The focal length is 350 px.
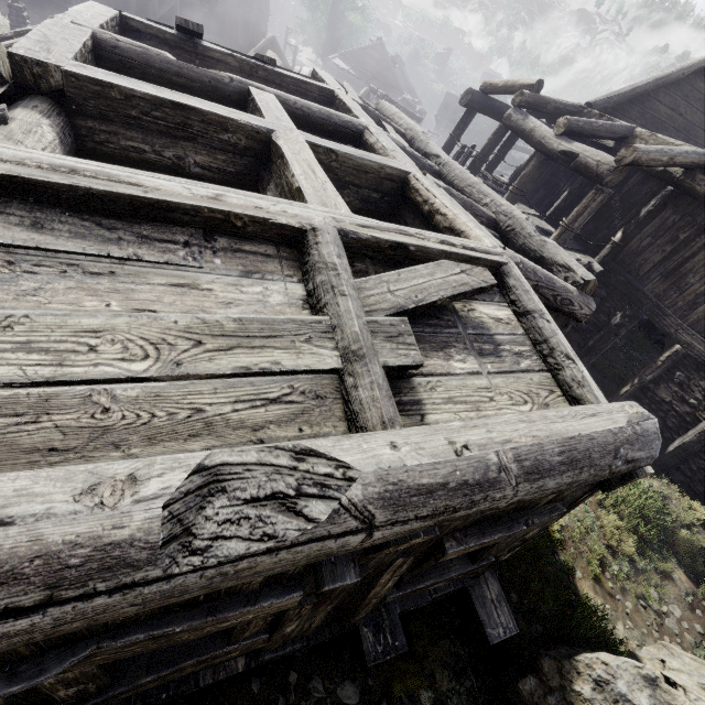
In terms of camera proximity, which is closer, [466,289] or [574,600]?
[466,289]

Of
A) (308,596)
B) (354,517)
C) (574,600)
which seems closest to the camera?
(354,517)

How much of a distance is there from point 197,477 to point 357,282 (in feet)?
6.30

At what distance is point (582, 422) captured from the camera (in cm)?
238

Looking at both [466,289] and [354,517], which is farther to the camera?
[466,289]

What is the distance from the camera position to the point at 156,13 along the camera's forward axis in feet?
98.3

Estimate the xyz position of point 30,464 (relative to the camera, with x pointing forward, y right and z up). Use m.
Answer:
(1.49, -1.36, -0.47)

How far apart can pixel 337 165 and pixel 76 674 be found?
213 inches

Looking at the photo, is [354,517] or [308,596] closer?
[354,517]

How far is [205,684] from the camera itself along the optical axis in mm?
3068

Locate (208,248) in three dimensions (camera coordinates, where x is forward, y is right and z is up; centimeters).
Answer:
(252, -103, 74)

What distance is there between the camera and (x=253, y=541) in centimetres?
137

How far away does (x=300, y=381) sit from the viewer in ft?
7.00

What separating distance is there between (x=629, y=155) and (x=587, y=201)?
1.08 metres

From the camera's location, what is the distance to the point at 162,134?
13.4 feet

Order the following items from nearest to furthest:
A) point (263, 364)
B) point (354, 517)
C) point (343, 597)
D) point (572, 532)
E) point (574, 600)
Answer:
point (354, 517)
point (263, 364)
point (343, 597)
point (574, 600)
point (572, 532)

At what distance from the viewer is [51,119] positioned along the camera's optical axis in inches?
134

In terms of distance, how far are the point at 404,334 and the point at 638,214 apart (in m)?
10.5

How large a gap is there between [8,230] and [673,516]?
432 inches

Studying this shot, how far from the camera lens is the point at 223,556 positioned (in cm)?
131

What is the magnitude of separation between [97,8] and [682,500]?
591 inches

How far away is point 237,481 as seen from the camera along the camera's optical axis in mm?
1469

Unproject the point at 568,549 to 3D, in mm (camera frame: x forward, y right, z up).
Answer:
(6020, 3696, -3358)
